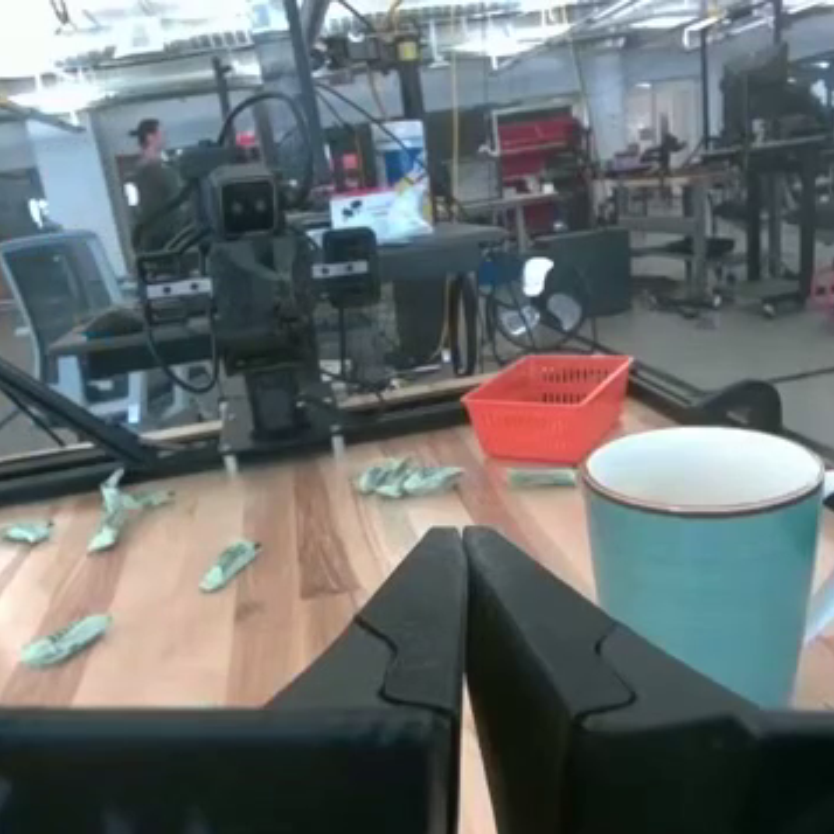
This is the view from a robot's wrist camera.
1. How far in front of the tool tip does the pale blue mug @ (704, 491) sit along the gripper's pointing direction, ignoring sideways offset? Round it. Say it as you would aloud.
Seventeen centimetres.
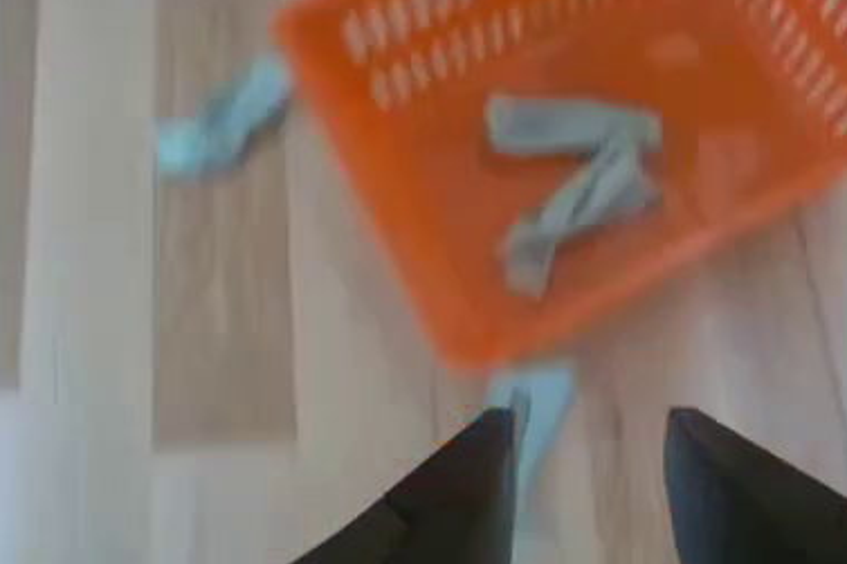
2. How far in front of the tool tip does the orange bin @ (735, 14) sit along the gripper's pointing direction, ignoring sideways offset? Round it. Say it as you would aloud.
Seventeen centimetres.
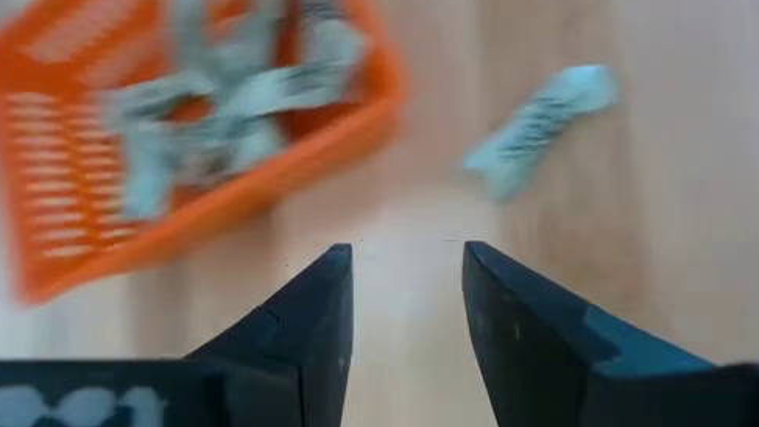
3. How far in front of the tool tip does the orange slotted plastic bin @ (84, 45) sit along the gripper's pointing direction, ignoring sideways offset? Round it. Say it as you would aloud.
Twelve centimetres.
